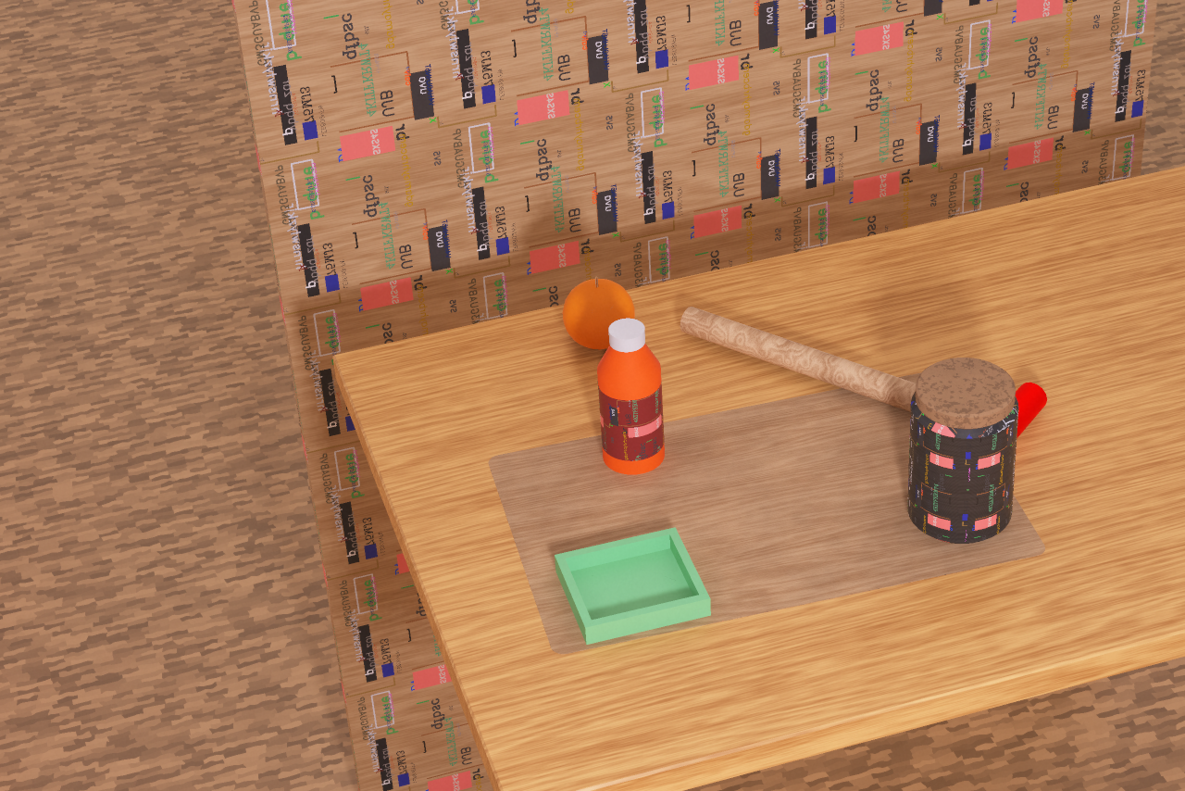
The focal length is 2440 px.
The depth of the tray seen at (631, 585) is 1.96 m.
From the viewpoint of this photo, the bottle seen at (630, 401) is 2.03 m away.
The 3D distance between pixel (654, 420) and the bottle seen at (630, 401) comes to 0.04 m.
